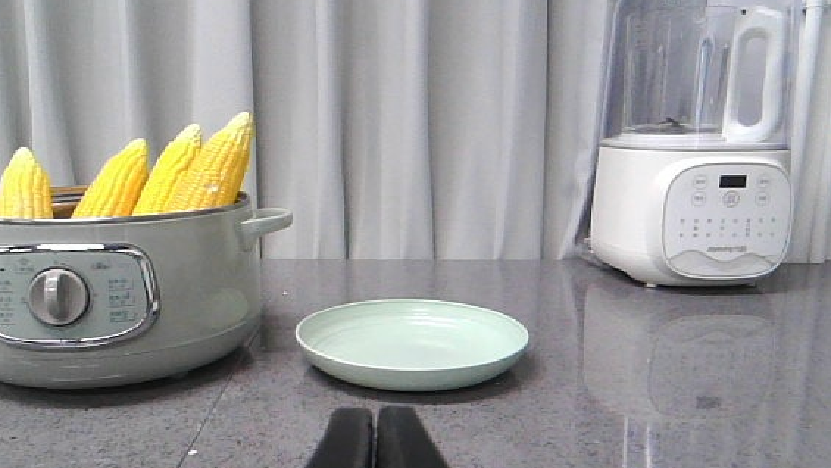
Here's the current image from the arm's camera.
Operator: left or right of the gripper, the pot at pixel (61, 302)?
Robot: That's left.
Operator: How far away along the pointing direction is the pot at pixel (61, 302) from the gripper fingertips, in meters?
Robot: Around 0.366m to go.
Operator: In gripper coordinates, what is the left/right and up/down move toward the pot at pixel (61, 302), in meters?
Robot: Move the gripper 0.213m to the left and 0.125m down.
